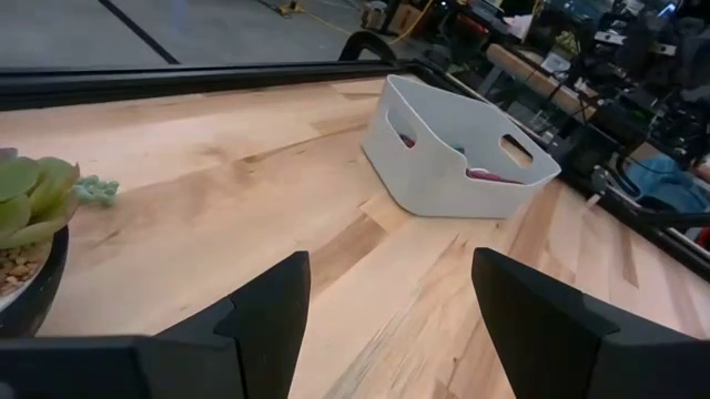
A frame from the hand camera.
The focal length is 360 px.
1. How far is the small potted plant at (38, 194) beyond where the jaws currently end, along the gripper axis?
0.030 metres
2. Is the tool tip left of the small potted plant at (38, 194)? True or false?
false
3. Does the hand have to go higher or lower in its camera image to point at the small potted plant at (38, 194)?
up
